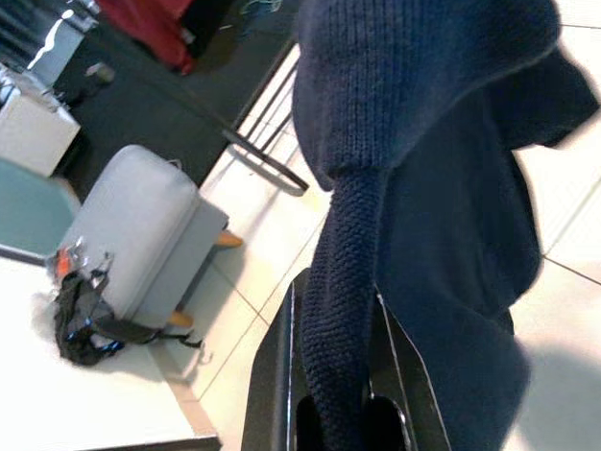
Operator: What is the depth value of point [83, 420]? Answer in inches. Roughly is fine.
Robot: ~36 inches
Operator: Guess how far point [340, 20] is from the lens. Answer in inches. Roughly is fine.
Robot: ~3 inches
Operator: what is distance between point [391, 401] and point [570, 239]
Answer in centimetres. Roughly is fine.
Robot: ~94 centimetres
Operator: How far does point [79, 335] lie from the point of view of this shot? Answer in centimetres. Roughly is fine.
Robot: ~106 centimetres
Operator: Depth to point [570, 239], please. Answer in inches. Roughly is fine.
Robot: ~32 inches
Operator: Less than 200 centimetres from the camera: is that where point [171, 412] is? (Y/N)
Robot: Y
